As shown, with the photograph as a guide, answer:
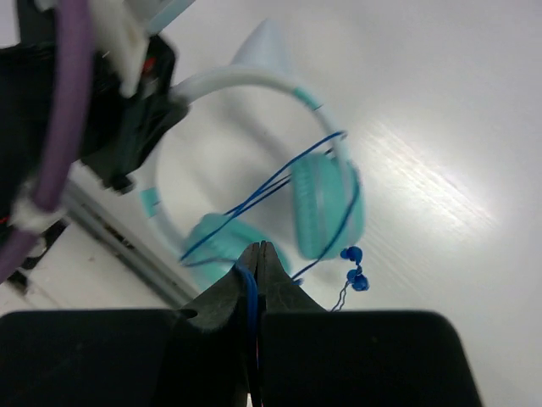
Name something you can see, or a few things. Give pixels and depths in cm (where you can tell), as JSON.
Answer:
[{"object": "thin blue cable", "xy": [279, 178]}, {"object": "cups", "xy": [326, 203], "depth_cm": 24.4}]

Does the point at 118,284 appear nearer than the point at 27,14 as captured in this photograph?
No

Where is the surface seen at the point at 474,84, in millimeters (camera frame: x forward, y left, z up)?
(359, -219, 132)

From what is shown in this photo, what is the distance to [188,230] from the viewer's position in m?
0.385

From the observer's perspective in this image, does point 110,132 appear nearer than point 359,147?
Yes

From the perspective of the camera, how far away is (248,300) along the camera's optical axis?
83 millimetres

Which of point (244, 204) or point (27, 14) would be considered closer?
point (27, 14)

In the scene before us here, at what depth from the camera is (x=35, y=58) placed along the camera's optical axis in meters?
0.131

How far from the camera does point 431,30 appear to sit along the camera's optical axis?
36.1 centimetres

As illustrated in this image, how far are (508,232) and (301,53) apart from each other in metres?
0.299

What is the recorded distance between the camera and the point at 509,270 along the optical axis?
0.360m

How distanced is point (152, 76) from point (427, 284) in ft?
1.124

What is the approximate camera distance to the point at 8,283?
1.349 feet

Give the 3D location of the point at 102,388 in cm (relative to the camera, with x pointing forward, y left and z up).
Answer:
(2.9, 1.5, -1.6)

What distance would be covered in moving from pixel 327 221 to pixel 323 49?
0.737 ft

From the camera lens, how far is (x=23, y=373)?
3.0 centimetres

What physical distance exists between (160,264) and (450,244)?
12.86 inches

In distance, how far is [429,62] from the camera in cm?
36.2
